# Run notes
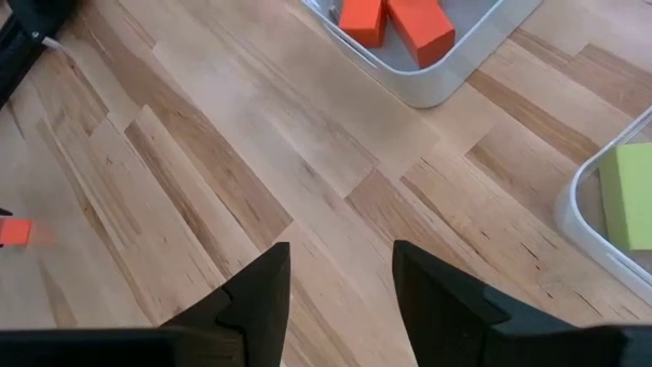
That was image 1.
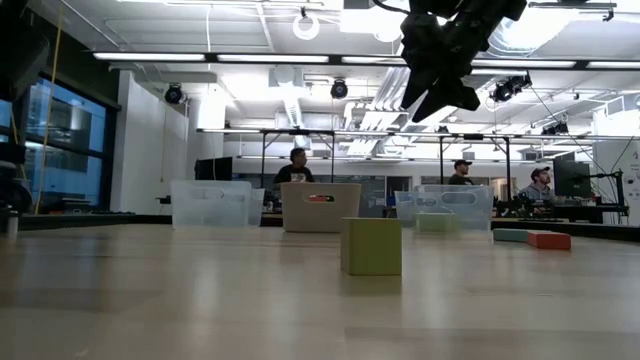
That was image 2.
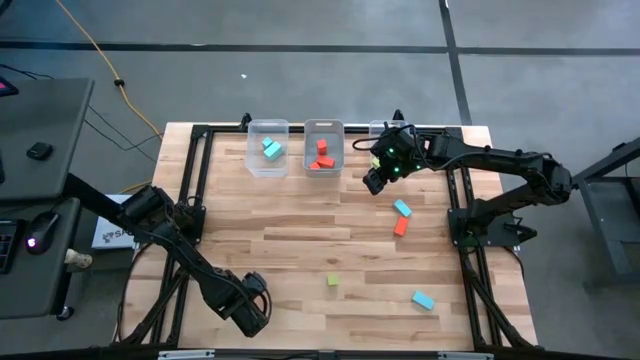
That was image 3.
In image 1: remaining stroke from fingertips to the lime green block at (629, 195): 9.1 centimetres
